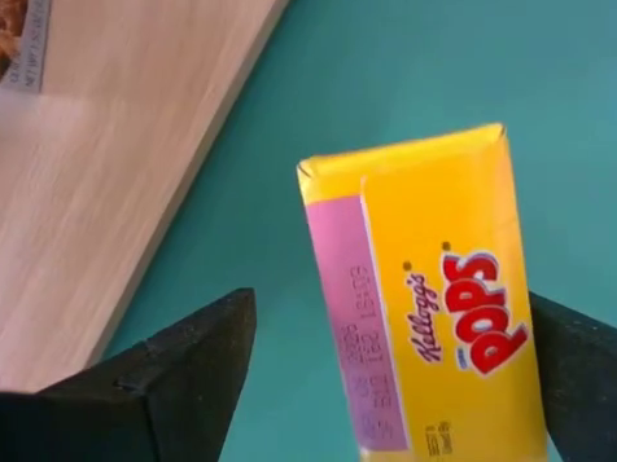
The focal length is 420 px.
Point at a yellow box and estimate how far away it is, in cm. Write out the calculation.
Pixel: (412, 214)
Endpoints: (331, 320), (526, 291)
Span in the image = √((526 − 331)² + (320 − 291)²) = 197 px
Physical span ≈ 4.0 cm
Distance = focal length × physical span / span in the image = 420 × 4.0 / 197 = 8.5 cm
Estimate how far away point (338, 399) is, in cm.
21.7
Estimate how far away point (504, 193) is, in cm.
8.1
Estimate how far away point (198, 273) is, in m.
0.215
